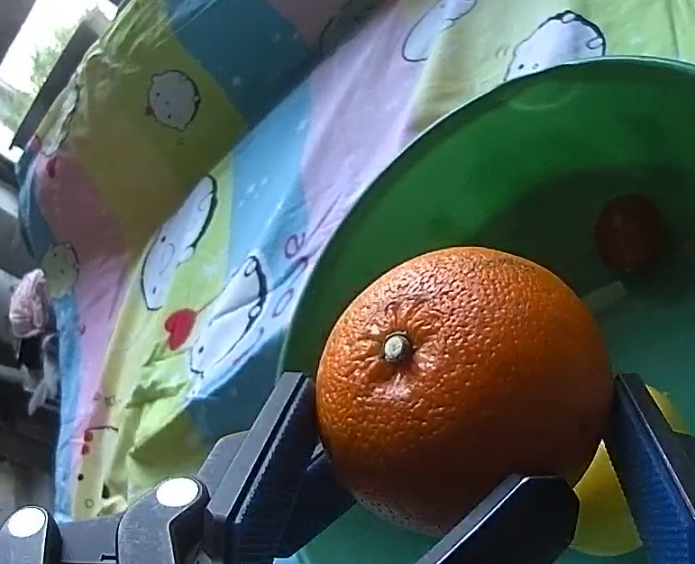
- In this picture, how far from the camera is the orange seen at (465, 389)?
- I'd say 9.0 centimeters.
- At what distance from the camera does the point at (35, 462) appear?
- 194.0 centimeters from the camera.
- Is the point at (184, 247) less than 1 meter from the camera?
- yes
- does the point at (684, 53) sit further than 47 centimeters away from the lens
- no
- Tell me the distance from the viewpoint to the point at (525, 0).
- Around 32.4 centimeters.
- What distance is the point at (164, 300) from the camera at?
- Depth: 57.4 centimeters.
